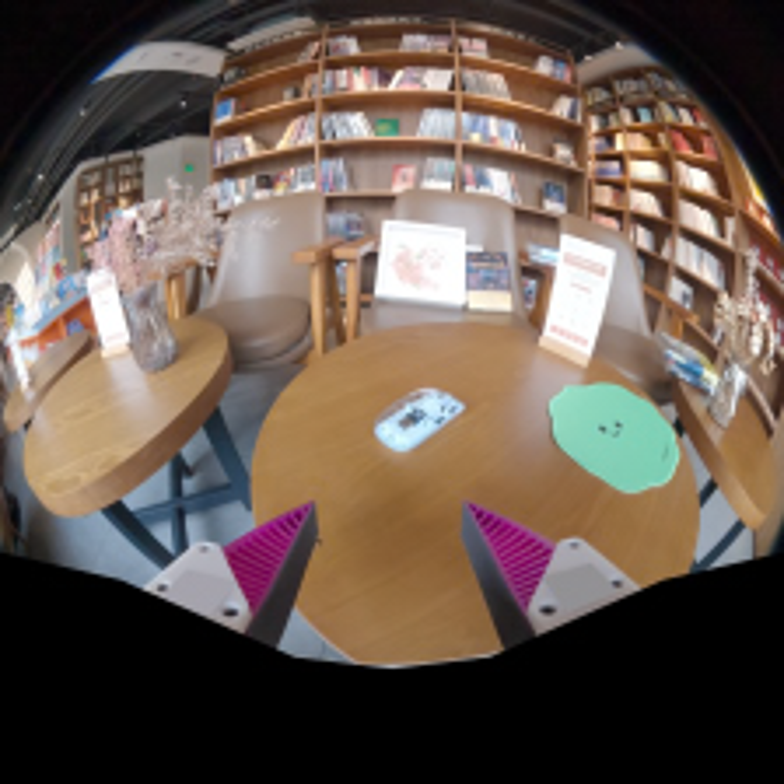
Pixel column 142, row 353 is 4.3 cm above the table.
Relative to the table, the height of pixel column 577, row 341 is 3.5 cm.
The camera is 23.3 cm above the table.
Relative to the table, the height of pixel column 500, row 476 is 0.0 cm.
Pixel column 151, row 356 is 3.2 cm above the table.
